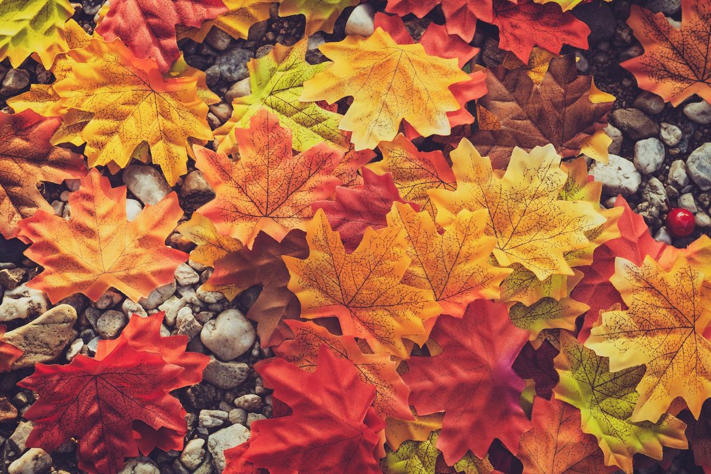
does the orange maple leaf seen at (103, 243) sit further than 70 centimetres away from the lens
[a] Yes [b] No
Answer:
b
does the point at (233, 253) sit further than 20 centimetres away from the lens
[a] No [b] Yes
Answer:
b
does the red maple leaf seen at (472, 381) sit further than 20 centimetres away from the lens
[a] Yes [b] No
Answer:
a
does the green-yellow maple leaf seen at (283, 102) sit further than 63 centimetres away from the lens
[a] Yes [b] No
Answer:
b
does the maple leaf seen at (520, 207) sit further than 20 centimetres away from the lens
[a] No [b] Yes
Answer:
b
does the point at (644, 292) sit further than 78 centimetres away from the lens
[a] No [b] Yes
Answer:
a
